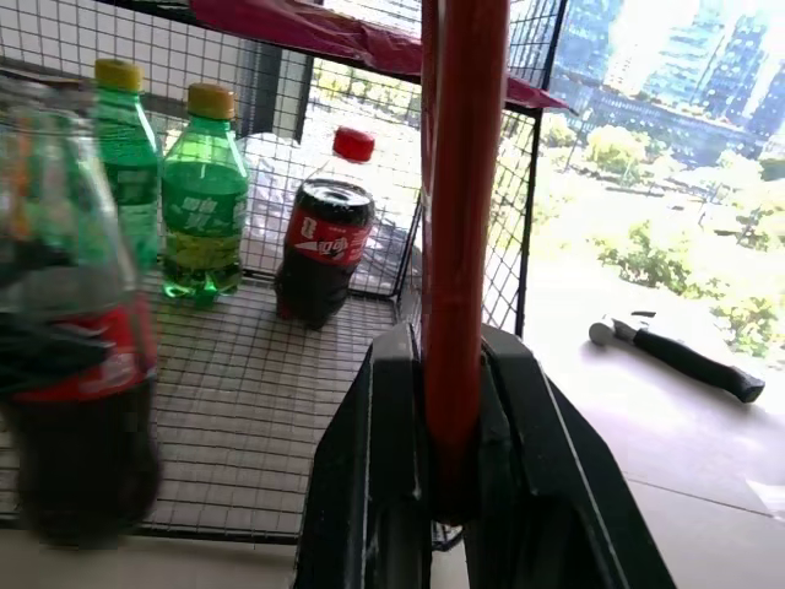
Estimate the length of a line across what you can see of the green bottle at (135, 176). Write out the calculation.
Physical span ~ 13.7 cm
Edges: (108, 59), (155, 259)
Span in the image = sqrt((155 - 108)**2 + (259 - 59)**2) = 205 px
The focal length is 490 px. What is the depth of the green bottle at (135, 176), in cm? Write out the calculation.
Depth = focal length * physical span / span in the image = 490 * 13.7 / 205 = 32.7 cm
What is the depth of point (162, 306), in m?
0.366
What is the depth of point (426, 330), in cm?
6.3
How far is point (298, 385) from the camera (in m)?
0.329
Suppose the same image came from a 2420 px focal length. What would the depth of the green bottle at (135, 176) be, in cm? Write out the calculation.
Depth = focal length * physical span / span in the image = 2420 * 13.7 / 205 = 161.7 cm
